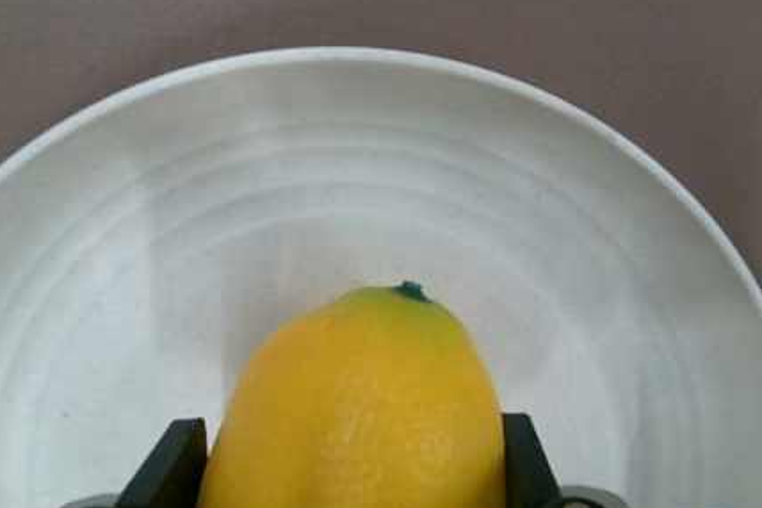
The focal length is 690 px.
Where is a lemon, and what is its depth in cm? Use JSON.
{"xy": [349, 499], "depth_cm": 11.5}
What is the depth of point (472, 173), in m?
0.157
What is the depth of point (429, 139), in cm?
15.5
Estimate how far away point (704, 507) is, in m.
0.172
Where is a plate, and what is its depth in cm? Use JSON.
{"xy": [89, 303], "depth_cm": 15.9}
